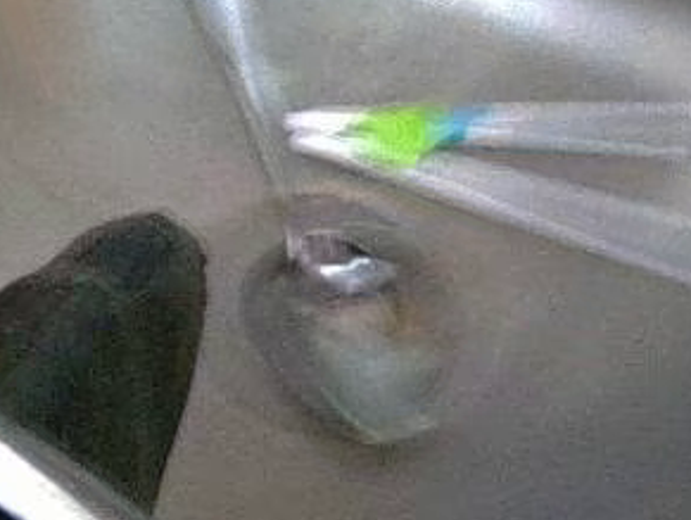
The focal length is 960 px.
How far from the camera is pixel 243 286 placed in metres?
0.289

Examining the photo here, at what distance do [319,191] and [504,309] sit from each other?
7.2cm

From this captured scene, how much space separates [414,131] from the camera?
332 millimetres

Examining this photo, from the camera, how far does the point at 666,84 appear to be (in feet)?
1.127

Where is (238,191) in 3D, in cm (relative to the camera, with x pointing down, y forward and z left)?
(-2.2, 30.3, 3.3)

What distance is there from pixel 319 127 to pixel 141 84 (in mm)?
60

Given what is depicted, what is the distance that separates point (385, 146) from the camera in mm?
326

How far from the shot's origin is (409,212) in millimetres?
318

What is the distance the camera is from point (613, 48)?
1.114 feet

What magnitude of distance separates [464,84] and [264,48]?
0.074 meters

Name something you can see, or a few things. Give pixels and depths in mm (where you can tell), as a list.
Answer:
- metal spoon [309,286]: 296 mm
- green band [397,136]

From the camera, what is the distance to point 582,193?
0.337 meters

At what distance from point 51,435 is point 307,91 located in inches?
10.83

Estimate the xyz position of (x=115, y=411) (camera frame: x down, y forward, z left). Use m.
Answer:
(0.012, 0.080, 0.019)

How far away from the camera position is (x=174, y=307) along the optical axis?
0.095m
